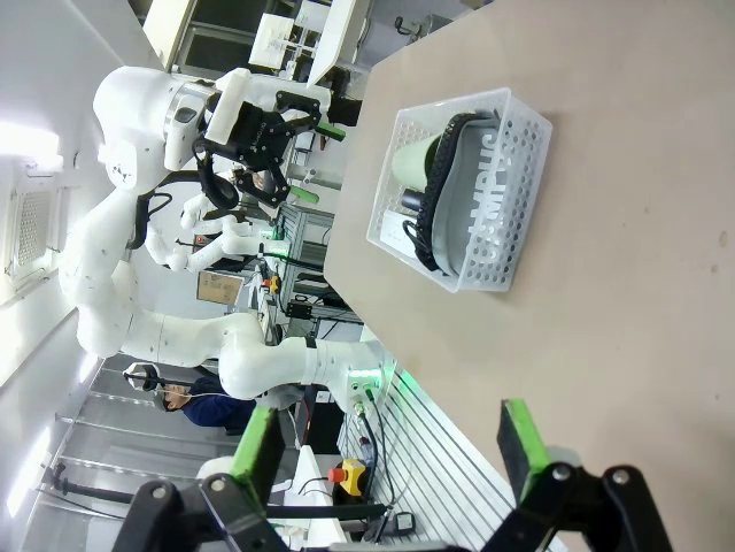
Need depth of the spot at pixel (347, 381) from the camera. [cm]
Answer: Approximately 96.7 centimeters
Quick one: the spot at pixel (492, 268) nearer the lens than the spot at pixel (664, 493)?
Answer: No
How much more remote from the camera is the spot at pixel (487, 445) than the spot at pixel (635, 442)? [cm]
Answer: Approximately 16.3 centimeters
Of the two, the spot at pixel (665, 393) and the spot at pixel (23, 230), which one is farther back?
Answer: The spot at pixel (23, 230)
What's the length of the vector from the spot at pixel (635, 442) to the spot at pixel (492, 268)? [cm]
Answer: Approximately 22.6 centimeters
Estimate how far the spot at pixel (664, 493) lies from the spot at pixel (347, 381) in the physical scene. [cm]
Answer: Approximately 79.5 centimeters
